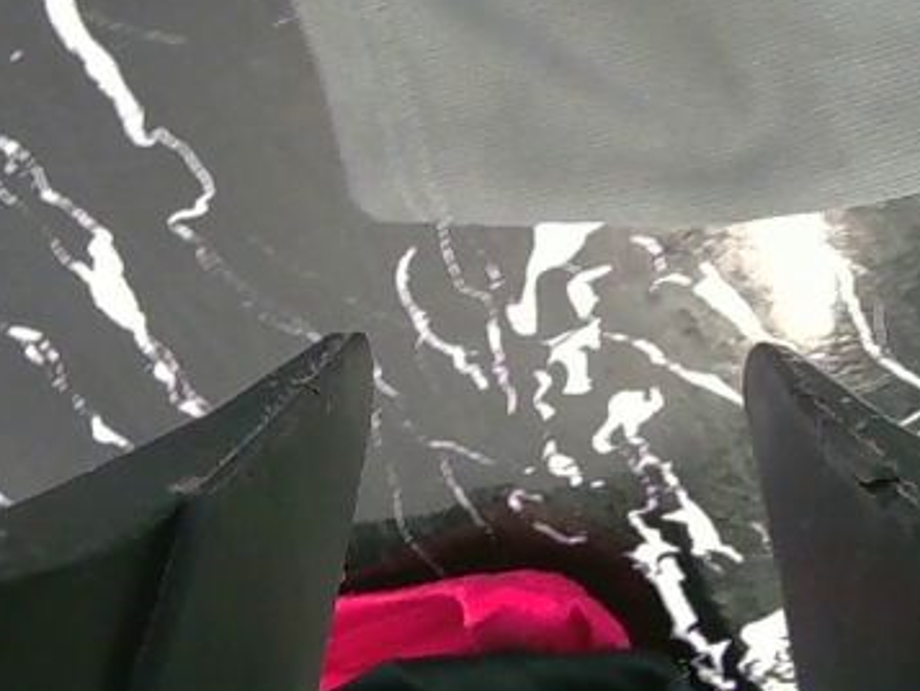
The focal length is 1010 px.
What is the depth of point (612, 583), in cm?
27.0
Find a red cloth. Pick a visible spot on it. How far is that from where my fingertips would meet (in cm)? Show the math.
Where the fingertips would meet: pixel (557, 369), depth ~ 14.9 cm
Red cloth: pixel (524, 609), depth ~ 25.7 cm
Ahead = object depth - fingertip depth = 25.7 - 14.9 = 10.8 cm
Right of the fingertips ~ -1.0 cm
Down from the fingertips ~ 7.6 cm
Straight-line distance = sqrt(ahead**2 + right**2 + down**2) = sqrt(10.8**2 + (-1.0)**2 + 7.6**2) = 13.2 cm
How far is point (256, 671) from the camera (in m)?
0.100
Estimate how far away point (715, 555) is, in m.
0.257
